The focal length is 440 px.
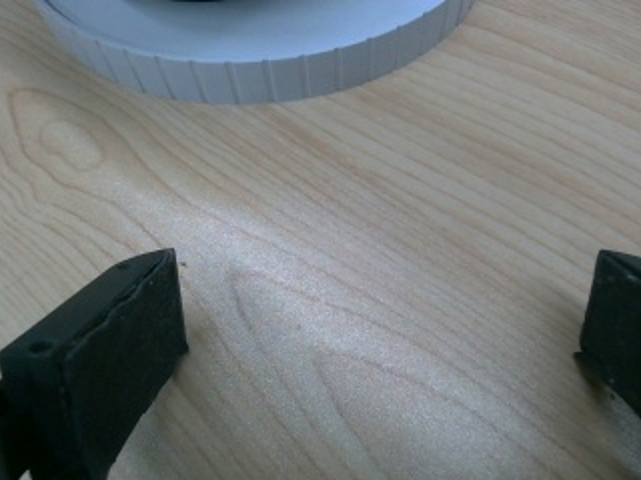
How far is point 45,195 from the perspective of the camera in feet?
0.40

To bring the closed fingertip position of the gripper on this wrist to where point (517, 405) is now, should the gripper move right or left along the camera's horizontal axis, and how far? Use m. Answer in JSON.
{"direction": "right", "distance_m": 0.027}

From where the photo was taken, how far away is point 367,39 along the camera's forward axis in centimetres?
12.3

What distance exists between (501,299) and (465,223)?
2.1 cm

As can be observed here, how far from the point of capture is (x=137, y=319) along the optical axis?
69 millimetres

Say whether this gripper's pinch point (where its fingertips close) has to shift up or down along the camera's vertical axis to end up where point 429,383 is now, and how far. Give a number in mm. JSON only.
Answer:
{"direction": "down", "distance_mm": 24}

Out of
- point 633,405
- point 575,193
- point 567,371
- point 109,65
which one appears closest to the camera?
point 633,405

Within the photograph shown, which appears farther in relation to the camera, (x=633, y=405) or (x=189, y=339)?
(x=189, y=339)

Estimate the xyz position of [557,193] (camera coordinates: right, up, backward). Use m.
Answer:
(0.064, 0.013, -0.113)

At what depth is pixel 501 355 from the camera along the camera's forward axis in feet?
0.31

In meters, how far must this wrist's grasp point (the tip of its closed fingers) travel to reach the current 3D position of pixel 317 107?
0.05

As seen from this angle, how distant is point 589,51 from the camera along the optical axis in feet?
0.45

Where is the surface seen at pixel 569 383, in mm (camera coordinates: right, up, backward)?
(54, -31, -91)

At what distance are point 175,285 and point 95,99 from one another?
8.7cm

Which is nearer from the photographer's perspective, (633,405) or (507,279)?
(633,405)

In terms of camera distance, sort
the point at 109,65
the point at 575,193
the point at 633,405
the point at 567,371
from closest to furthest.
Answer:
1. the point at 633,405
2. the point at 567,371
3. the point at 575,193
4. the point at 109,65

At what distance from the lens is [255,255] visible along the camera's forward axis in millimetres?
109

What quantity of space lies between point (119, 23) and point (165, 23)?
0.046 ft

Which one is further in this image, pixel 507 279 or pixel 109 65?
pixel 109 65

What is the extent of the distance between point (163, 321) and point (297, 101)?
0.267 ft

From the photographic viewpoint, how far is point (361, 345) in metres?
0.10

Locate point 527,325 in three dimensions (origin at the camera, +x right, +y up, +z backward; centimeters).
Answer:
(4.8, -2.0, -9.7)

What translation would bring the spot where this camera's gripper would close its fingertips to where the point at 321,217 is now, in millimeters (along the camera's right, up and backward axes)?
(-15, 12, -1)

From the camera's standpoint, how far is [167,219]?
0.12 meters

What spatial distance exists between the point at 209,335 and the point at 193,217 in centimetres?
3.2

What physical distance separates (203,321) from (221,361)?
0.01m

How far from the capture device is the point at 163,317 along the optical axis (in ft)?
0.25
